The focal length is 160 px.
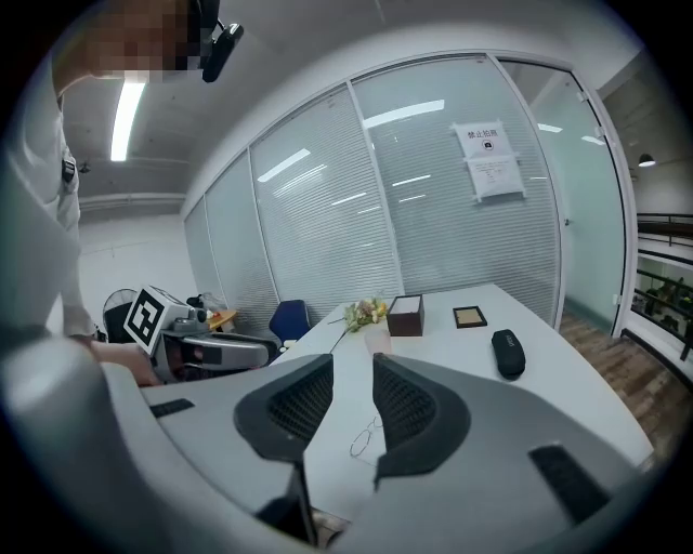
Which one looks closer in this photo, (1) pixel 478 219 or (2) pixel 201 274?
(1) pixel 478 219

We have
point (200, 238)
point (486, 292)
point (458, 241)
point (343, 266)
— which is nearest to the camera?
point (486, 292)

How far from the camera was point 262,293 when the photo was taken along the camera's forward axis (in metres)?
1.583

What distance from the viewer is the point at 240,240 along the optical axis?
156.6cm

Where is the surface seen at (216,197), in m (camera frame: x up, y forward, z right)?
(1.001, 1.659, -1.738)

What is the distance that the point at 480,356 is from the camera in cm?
36.0

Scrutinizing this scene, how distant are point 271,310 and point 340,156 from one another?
152.2cm

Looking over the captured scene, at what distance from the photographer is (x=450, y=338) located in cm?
48.6

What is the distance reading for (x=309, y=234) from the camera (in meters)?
1.207

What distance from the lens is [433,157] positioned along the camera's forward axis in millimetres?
789

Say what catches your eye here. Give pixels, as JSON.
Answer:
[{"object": "glasses", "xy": [367, 436]}]

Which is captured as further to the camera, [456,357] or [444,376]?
[456,357]

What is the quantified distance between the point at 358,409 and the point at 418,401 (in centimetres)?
36.5

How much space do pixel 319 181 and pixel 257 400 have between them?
4.198 ft

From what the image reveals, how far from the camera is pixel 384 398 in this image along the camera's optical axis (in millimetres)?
91

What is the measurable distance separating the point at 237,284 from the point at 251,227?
75.8cm

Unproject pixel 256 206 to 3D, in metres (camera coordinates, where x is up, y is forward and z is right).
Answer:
(0.647, 1.358, -0.888)

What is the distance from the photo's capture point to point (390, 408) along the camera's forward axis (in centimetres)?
8.4
